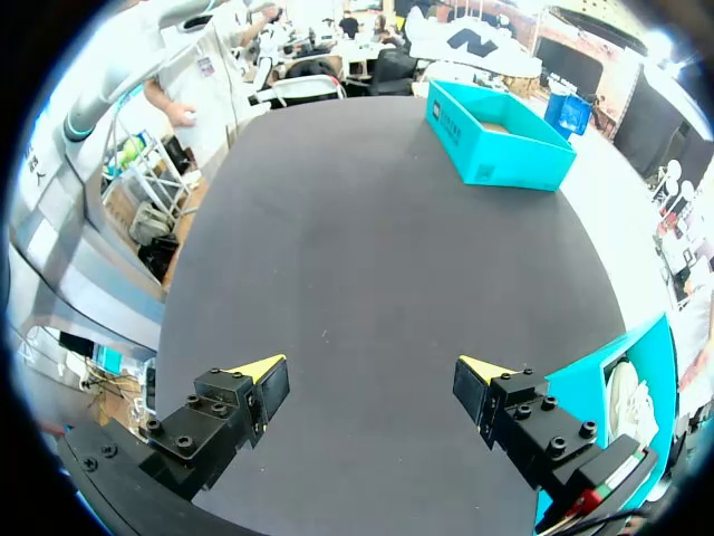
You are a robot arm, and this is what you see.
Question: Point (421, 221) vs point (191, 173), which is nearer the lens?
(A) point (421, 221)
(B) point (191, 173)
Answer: (A)

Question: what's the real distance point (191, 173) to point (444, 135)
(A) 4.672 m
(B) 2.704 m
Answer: (B)

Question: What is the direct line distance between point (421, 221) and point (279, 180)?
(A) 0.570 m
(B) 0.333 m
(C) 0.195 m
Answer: (B)

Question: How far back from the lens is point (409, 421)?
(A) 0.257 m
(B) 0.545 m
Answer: (A)

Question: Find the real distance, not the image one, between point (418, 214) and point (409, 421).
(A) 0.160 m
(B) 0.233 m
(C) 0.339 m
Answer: (C)

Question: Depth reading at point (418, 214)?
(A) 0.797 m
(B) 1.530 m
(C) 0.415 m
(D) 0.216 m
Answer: (C)

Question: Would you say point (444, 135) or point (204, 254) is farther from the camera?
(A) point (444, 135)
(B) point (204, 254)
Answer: (A)

